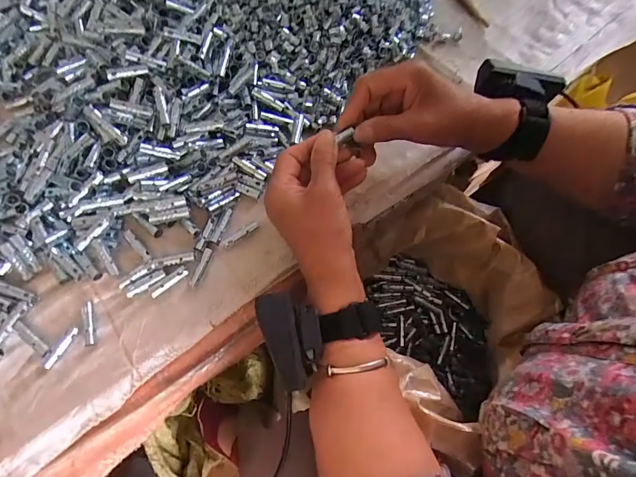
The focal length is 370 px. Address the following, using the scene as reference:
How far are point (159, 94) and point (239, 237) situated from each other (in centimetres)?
16.1

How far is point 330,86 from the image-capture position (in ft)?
1.40

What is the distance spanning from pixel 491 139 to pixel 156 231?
317 mm

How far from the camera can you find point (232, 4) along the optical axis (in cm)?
43.1

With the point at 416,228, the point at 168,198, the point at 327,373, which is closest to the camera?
the point at 327,373

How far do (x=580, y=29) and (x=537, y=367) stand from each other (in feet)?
1.40

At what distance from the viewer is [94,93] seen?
332mm

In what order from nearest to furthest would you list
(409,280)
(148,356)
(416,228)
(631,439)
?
(631,439) < (148,356) < (416,228) < (409,280)

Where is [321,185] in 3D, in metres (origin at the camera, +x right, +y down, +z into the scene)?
(0.001, -0.042, 0.299)

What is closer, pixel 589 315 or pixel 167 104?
pixel 589 315

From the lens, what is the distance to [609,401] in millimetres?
226

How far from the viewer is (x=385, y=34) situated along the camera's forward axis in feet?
1.50

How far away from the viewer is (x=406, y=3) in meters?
0.48

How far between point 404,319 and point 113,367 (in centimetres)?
36.5

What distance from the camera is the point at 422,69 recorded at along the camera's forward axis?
310 millimetres

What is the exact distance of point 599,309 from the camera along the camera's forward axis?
0.30 metres

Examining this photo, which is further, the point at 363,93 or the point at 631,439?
the point at 363,93

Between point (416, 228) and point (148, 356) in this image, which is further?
point (416, 228)

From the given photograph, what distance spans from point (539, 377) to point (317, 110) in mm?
321

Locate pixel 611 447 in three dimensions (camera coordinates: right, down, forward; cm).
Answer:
(15.1, 10.9, 21.0)

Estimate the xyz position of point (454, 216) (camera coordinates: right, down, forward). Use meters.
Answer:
(0.155, -0.026, 0.443)

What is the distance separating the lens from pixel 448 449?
319 millimetres

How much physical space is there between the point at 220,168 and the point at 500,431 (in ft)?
1.07
